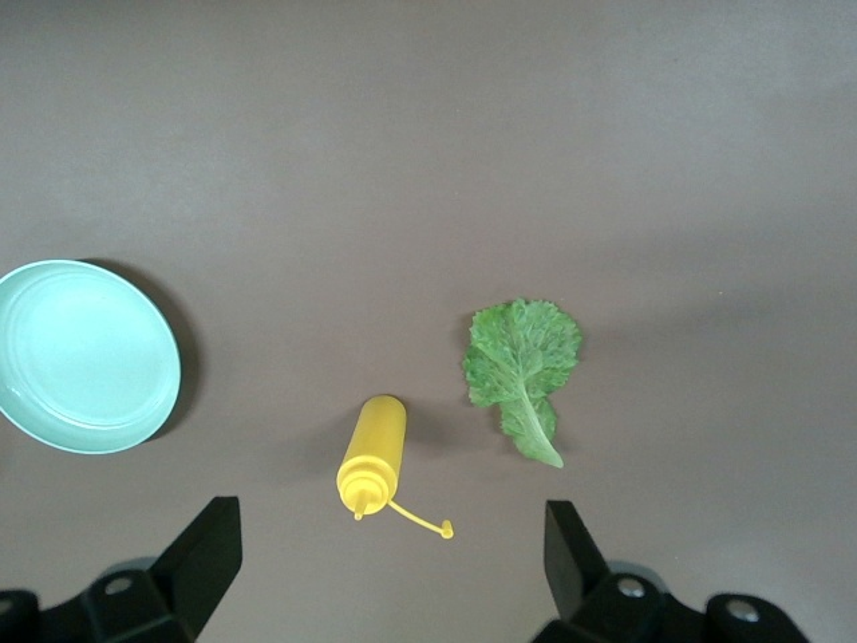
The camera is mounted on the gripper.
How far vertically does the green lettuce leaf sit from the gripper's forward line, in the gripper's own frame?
0.3 cm up.
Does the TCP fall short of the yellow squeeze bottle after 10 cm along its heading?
Yes.
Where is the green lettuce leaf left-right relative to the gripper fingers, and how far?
10.5 cm to the right.
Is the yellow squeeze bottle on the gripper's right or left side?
Left.
